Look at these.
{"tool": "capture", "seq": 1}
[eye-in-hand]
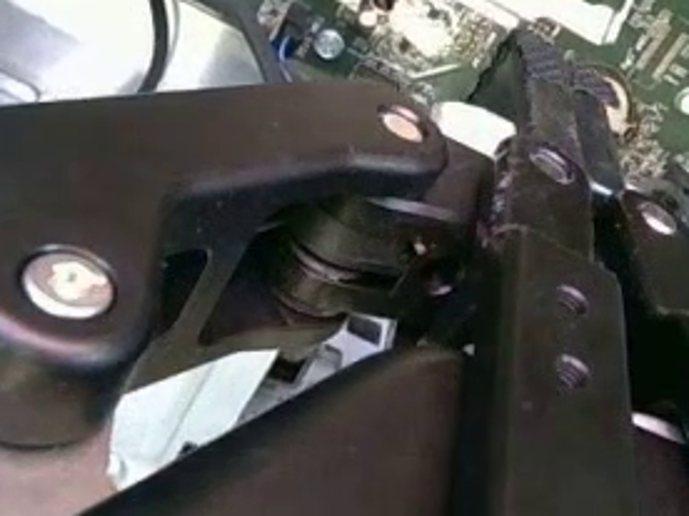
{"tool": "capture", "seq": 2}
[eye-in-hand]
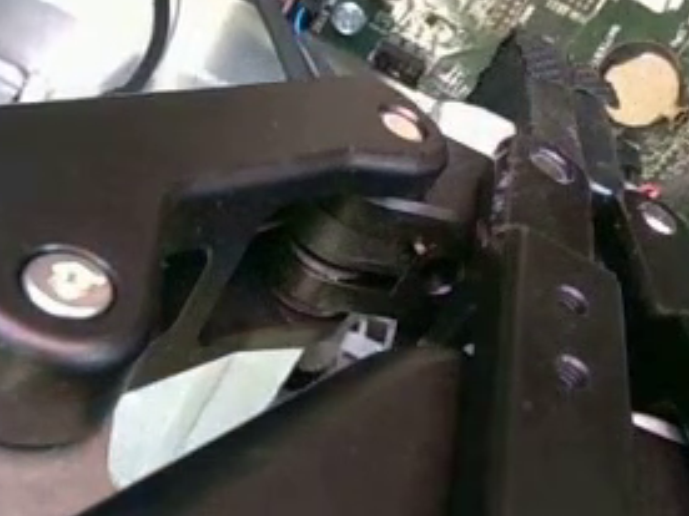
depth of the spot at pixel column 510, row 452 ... 2.8 in.
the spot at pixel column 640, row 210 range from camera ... 5.0 in.
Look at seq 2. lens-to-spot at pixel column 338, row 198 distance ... 4.2 in.
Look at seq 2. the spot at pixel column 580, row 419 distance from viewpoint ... 3.0 in.
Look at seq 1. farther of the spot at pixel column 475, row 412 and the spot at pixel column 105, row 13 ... The spot at pixel column 105, row 13.
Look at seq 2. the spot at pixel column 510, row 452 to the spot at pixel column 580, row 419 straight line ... 0.4 in.
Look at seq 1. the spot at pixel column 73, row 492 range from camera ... 2.8 in.
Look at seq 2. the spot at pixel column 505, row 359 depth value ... 3.2 in.
